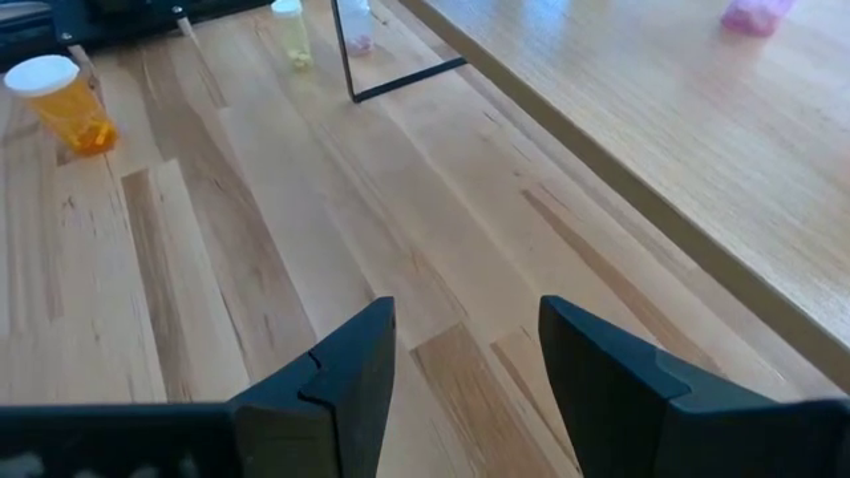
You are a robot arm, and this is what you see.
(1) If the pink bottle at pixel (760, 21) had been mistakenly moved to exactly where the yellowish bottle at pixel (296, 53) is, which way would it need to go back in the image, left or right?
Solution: right
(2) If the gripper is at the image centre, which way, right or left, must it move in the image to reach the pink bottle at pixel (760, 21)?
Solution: right
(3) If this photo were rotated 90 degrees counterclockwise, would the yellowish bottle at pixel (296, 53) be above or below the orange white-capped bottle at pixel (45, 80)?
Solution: above
